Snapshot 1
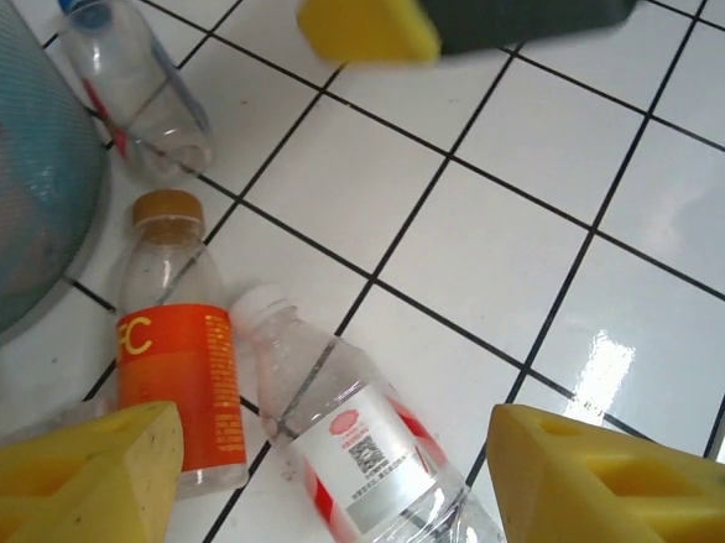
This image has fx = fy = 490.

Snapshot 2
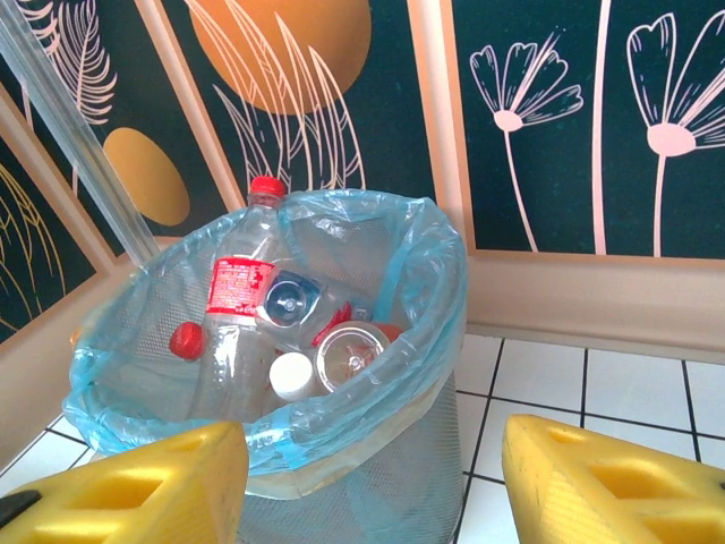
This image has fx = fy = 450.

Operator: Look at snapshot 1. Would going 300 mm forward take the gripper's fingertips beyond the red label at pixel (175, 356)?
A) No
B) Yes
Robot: B
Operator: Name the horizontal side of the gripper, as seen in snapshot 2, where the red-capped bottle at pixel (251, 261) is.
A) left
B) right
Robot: A
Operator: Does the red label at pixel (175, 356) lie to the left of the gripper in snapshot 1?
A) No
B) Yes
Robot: B
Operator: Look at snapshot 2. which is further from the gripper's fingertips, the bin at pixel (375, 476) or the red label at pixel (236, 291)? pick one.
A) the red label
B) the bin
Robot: A
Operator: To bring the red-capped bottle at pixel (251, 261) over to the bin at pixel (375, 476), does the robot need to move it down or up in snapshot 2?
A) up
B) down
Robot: B
